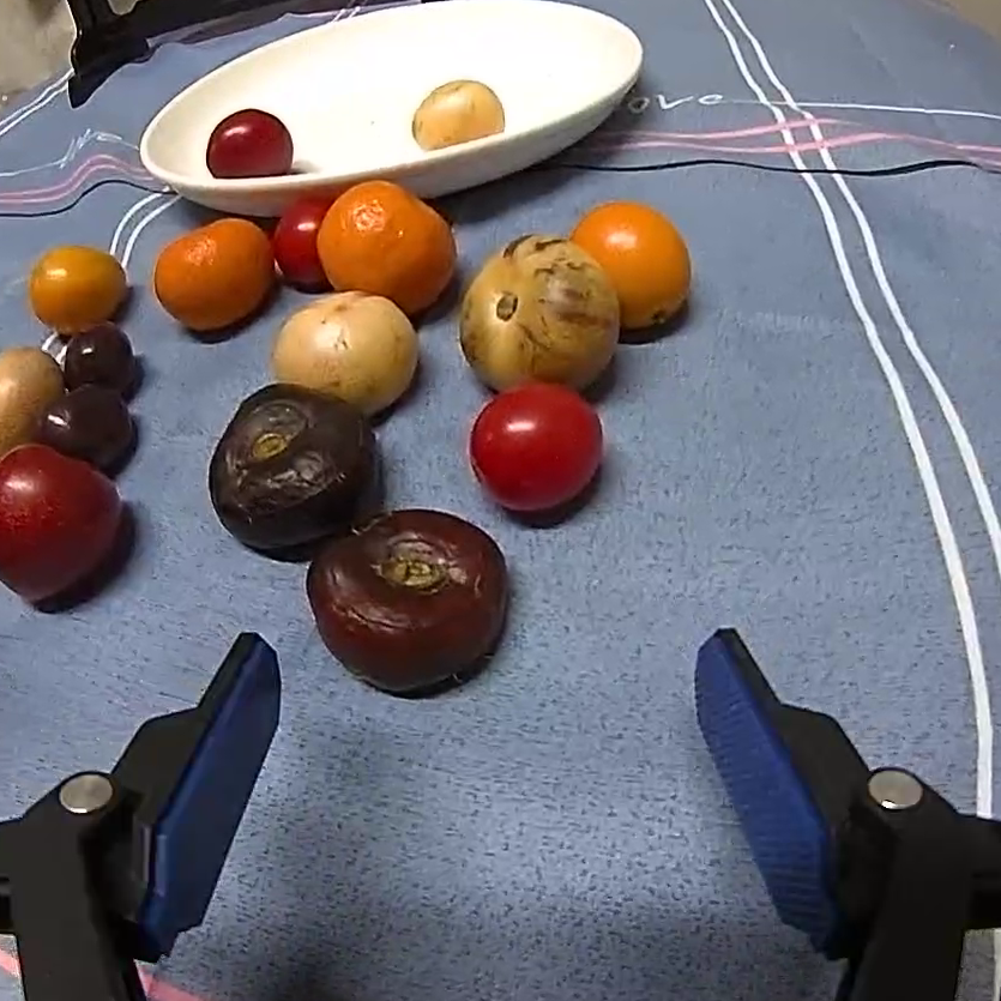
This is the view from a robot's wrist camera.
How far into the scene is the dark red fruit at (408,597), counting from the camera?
14.7 centimeters
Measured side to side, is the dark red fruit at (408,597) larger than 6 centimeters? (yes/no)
no
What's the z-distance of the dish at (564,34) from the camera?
36.8 centimeters
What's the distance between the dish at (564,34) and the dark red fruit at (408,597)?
35.2 centimeters
